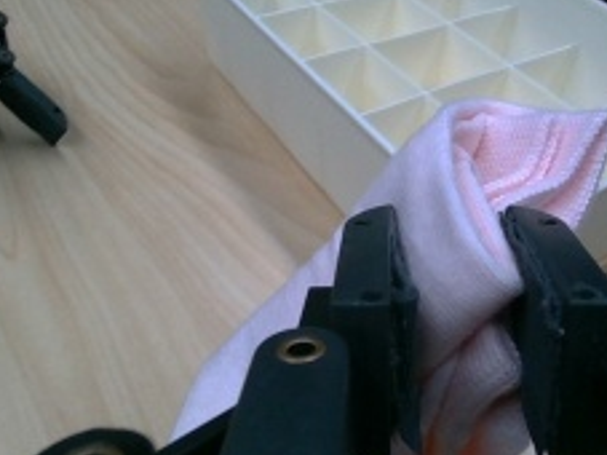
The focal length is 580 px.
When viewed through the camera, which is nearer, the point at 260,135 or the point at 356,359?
the point at 356,359

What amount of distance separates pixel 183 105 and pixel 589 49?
0.257 metres

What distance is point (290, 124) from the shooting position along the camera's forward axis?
0.319 metres

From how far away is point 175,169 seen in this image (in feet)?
1.109

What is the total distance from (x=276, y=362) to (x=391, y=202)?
50mm

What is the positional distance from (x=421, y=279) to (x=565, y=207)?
0.041 metres

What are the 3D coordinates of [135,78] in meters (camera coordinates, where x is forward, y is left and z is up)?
(0.402, 0.108, 0.098)

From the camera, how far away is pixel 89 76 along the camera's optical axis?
1.323 ft

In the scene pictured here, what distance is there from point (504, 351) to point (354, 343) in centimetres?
2.9

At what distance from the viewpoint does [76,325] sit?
26.8 centimetres

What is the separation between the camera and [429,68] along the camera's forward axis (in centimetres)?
37.0

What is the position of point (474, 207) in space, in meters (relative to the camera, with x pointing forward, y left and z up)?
(0.092, -0.028, 0.003)

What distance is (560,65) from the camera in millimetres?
343

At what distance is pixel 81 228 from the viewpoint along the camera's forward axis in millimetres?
308

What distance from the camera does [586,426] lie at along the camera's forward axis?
0.233 feet

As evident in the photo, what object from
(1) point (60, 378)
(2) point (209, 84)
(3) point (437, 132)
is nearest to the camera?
(3) point (437, 132)

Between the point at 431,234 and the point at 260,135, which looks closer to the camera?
the point at 431,234

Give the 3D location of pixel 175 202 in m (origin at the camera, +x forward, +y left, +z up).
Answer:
(0.320, 0.066, 0.014)

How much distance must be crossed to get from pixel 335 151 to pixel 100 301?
0.410 ft

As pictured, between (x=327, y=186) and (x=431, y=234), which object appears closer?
(x=431, y=234)

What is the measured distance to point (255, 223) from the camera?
30.8 cm

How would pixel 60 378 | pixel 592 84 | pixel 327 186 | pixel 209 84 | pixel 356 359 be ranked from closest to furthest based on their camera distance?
1. pixel 356 359
2. pixel 60 378
3. pixel 327 186
4. pixel 592 84
5. pixel 209 84

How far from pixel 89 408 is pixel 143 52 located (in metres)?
0.267
